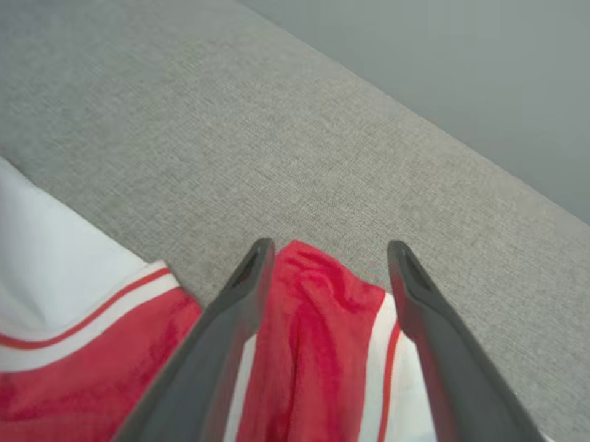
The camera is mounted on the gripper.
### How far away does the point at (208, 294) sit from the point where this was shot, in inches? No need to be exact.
Approximately 5 inches.

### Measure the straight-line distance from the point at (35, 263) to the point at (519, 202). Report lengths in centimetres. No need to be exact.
Approximately 26 centimetres.

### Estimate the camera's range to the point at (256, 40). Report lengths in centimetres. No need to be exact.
Approximately 21 centimetres.

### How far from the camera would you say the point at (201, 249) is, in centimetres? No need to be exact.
Approximately 15 centimetres.

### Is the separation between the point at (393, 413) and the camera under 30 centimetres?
Yes.

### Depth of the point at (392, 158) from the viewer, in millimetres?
Approximately 182 millimetres.

